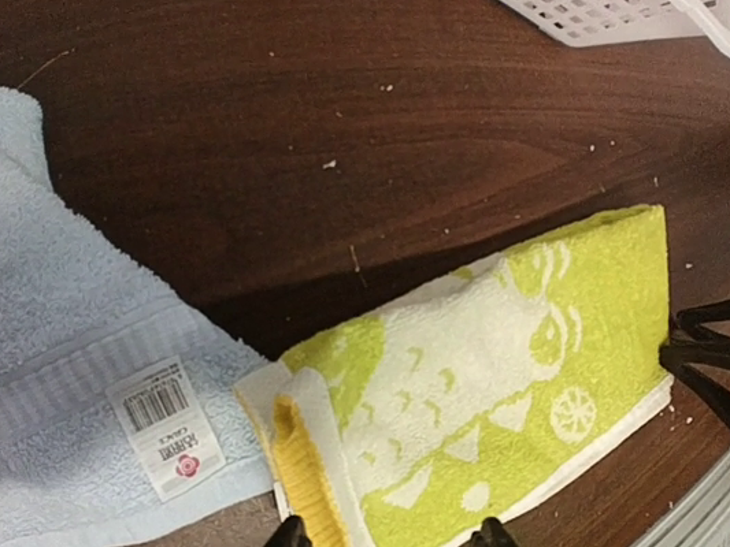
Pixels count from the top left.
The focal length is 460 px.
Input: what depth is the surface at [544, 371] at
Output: 20.7 centimeters.
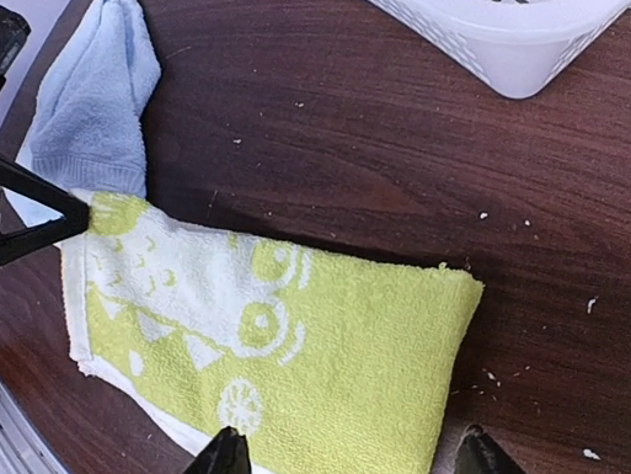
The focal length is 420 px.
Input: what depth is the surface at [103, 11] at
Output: 36.9 centimeters.
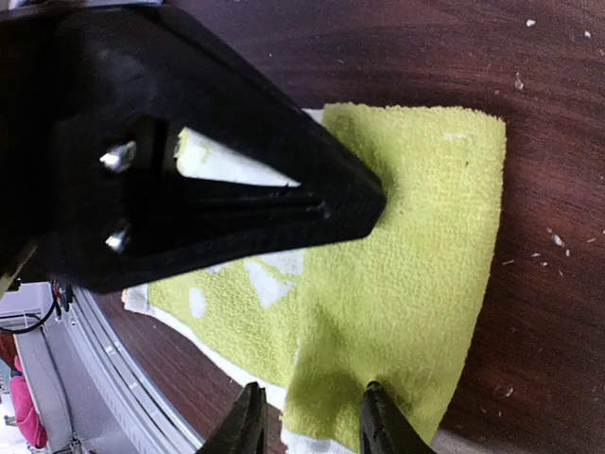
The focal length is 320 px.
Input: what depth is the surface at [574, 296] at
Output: 7.4 centimeters.
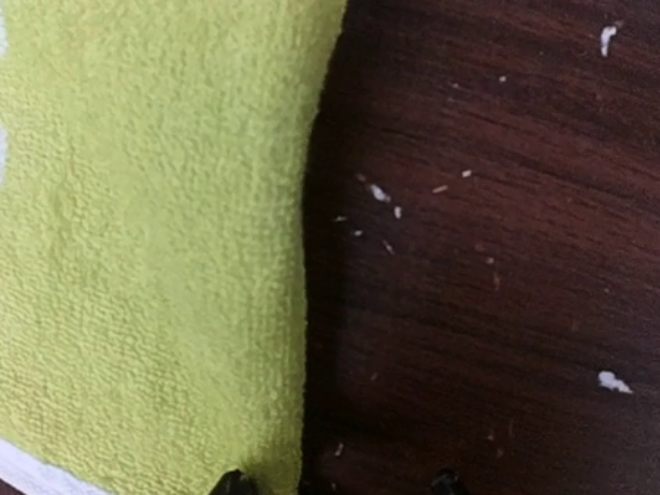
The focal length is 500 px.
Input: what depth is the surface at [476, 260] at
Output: 9.0 centimeters.
